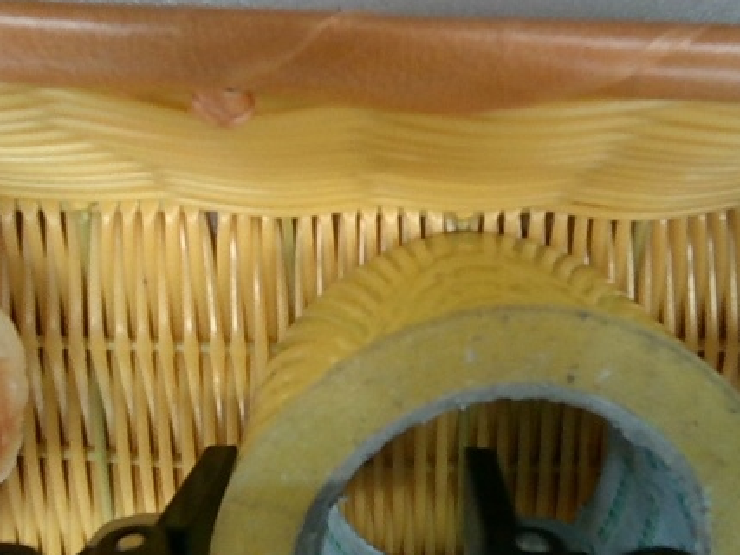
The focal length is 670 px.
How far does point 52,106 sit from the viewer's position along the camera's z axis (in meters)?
0.10

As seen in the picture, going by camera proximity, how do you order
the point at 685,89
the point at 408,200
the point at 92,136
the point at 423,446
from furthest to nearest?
the point at 423,446, the point at 408,200, the point at 92,136, the point at 685,89

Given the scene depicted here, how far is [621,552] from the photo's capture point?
15.6 cm

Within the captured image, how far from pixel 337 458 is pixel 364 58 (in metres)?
0.07

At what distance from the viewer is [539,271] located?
137mm

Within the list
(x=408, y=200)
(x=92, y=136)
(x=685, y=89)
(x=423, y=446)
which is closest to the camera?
(x=685, y=89)

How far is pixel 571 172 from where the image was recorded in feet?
0.42

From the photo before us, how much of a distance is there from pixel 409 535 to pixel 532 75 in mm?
134

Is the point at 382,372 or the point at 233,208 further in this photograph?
the point at 233,208

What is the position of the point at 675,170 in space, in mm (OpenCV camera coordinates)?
(58, -20, 125)

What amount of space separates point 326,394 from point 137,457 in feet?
0.27

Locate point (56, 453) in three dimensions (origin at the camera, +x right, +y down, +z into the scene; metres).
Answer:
(-0.078, 0.044, 0.171)

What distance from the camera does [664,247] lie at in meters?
0.16

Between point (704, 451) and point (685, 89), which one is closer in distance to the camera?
point (685, 89)

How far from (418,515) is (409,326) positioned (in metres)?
0.09

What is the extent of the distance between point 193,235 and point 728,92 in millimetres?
114

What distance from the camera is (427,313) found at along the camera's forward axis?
11.6 cm

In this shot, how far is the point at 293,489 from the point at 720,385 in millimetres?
77

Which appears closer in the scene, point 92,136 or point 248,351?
point 92,136

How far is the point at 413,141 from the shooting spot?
0.11 meters

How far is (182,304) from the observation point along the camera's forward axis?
0.531ft

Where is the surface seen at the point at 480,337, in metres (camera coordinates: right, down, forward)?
(0.019, 0.010, 0.112)

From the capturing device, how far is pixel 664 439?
0.12 meters
